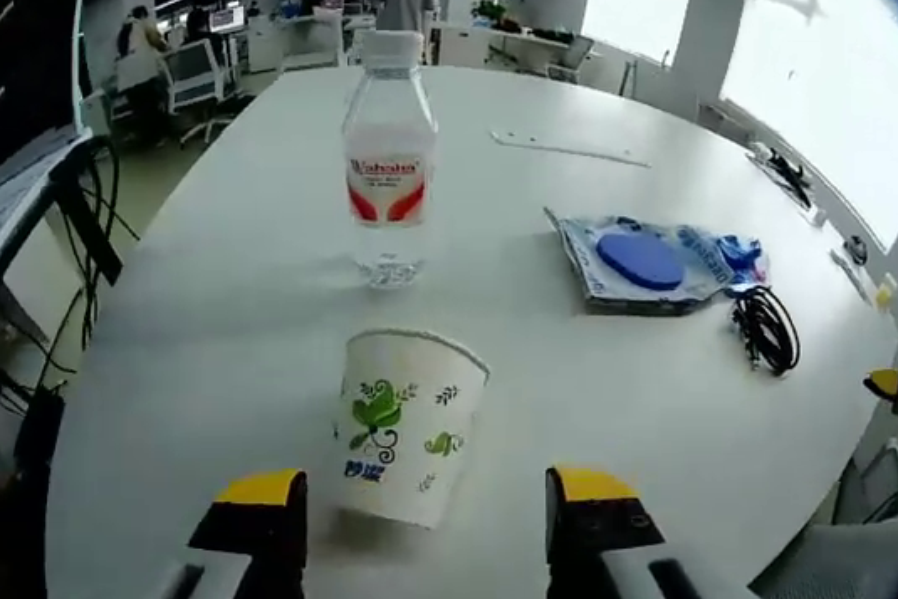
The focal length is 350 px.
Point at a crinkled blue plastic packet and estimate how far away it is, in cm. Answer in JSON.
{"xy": [720, 262], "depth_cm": 28.6}
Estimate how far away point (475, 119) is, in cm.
51.8
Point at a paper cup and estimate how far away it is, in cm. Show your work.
Pixel: (413, 383)
Endpoints: (339, 409), (469, 439)
Size in the image = √((469 - 339)² + (439 - 409)²) = 133 px
True size ≈ 5.9 cm
Depth = focal length · true size / size in the image = 350 · 5.9 / 133 = 15.5 cm
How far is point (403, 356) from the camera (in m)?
0.15
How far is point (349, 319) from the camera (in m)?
0.24
